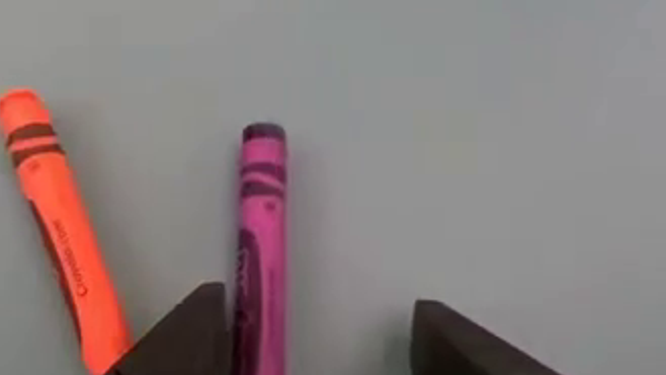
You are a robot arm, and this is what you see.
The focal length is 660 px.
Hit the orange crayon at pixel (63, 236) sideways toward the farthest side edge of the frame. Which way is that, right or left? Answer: Right
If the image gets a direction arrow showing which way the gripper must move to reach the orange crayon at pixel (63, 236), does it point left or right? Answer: Left
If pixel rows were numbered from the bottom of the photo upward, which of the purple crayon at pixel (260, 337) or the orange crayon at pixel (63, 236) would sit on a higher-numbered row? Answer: The orange crayon
